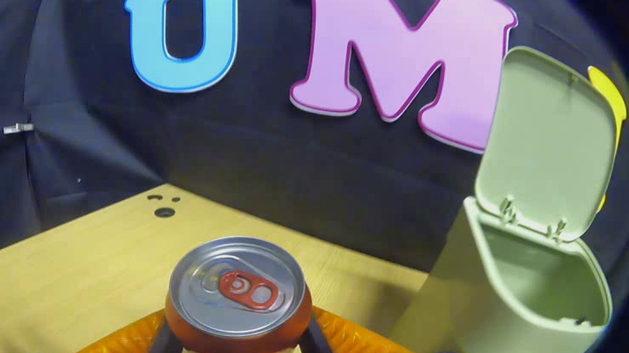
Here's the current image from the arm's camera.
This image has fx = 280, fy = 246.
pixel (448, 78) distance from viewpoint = 349 mm
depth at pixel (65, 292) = 264 mm
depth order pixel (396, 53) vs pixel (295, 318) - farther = pixel (396, 53)
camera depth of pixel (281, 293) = 91 mm
